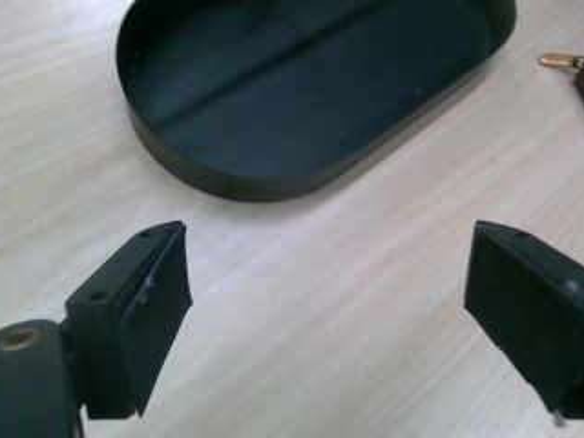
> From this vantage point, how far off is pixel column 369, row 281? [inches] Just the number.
8.5
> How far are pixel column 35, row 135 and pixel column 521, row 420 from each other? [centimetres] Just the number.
29.7
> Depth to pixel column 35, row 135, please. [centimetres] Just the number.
21.0
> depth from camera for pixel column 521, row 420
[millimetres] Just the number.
205
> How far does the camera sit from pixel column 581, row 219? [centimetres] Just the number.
26.3
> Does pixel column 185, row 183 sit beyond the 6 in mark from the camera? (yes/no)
Yes
